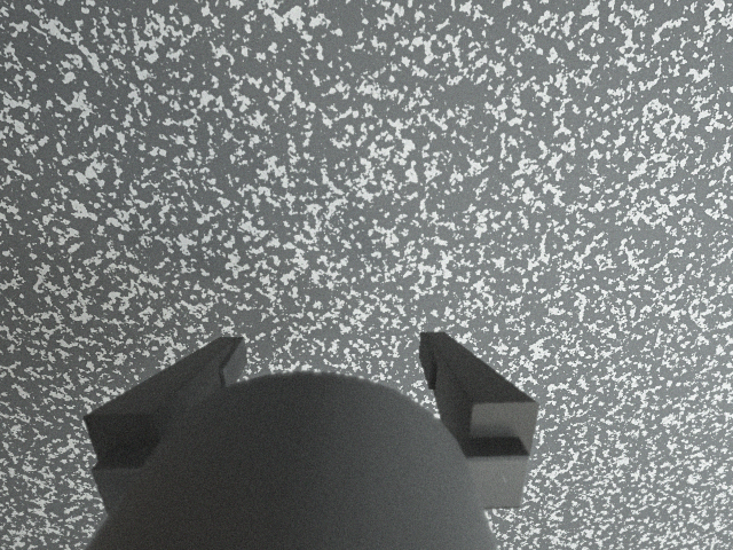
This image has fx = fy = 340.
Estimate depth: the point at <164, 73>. 0.123 meters
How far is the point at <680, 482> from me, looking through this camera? 0.209 meters
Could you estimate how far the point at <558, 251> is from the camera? 0.154 meters
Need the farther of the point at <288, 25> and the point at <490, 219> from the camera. The point at <490, 219>
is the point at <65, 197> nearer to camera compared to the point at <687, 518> Yes
